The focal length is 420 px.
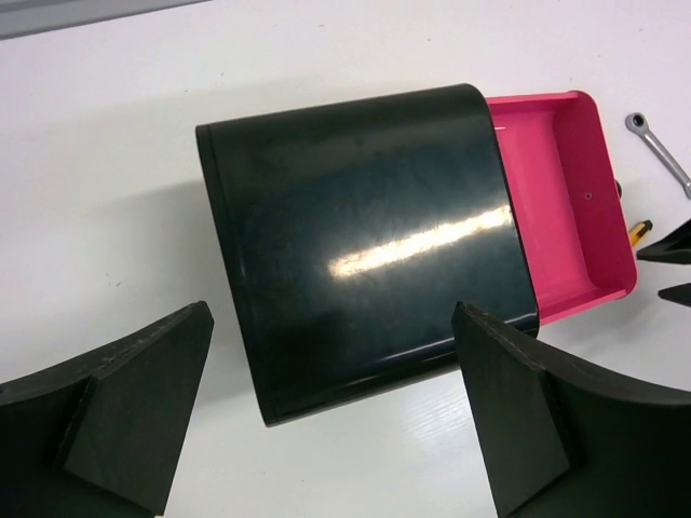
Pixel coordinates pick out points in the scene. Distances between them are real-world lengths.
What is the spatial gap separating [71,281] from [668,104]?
70.8 centimetres

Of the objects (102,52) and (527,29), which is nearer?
(102,52)

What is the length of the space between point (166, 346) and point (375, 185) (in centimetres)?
17.4

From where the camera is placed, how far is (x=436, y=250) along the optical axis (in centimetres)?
26.5

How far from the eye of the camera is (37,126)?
38.8 cm

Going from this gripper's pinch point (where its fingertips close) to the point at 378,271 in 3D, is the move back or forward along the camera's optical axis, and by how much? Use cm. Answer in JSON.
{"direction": "forward", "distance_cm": 10.8}

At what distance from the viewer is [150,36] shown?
0.413 m

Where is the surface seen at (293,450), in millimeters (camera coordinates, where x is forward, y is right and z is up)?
(416, -56, -188)

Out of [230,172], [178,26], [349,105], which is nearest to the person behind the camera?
[230,172]

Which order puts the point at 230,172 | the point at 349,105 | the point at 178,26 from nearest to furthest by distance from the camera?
1. the point at 230,172
2. the point at 349,105
3. the point at 178,26

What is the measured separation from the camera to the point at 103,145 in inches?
15.68

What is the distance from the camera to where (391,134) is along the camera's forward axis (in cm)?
26.4

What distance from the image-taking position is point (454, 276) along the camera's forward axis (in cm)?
26.7

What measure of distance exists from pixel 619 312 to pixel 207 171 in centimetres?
48.7

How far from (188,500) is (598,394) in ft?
1.414

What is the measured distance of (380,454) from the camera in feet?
1.417

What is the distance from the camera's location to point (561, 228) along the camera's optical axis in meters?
0.360

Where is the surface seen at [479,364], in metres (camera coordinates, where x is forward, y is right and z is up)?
(0.124, 0.038, -0.031)

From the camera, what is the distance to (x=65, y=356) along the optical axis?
382 mm

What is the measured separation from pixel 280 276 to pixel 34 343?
0.285 metres

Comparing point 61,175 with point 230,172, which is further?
point 61,175

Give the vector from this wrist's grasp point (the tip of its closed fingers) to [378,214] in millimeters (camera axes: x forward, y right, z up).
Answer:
(110, 24, 46)

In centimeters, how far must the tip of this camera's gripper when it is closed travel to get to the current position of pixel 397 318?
11.6

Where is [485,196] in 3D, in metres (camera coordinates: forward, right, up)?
(0.274, 0.088, 0.041)

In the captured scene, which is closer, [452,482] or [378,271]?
[378,271]

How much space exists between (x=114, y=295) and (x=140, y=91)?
19.8cm

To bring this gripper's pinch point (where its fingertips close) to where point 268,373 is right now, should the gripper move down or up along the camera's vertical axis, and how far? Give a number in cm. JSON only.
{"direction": "down", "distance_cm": 4.7}
